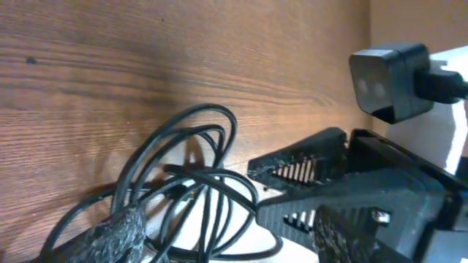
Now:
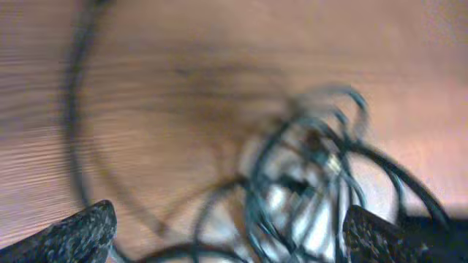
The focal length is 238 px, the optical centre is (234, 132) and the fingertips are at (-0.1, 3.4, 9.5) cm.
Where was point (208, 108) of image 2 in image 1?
[66, 106]
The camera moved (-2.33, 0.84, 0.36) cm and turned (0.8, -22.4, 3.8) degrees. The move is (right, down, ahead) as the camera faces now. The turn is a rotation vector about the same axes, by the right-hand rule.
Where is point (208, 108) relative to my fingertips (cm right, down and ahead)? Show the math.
Same point in image 1: (66, 106)
Lens distortion: small
Corrected for the turn = (66, 106) rotated by (-0.8, 22.4, -3.8) degrees = (179, 120)
Disparity in x = 179 - 208 = -29 px
Pixels from centre = 179 - 234 = -55 px
Depth = (focal length · move right - pixels from centre · move ahead) / disparity = (238 · (-2.33) - (-55) · 0.36) / (-29) = (-554.54 - (-19.8)) / (-29) = -534.74 / (-29) = 18.4 cm
Right of the camera = (x - centre x) · depth / focal length = (208 - 234) · 18.4 / 238 = -2.0 cm
Down from the camera = (y - centre y) · depth / focal length = (108 - 132) · 18.4 / 238 = -1.9 cm
From the fingertips = (right, down, depth) - fingertips = (-2.0, -1.9, 18.4) - (-0.1, 3.4, 9.5) = (-1.9, -5.3, 8.9) cm
Between the fingers? no
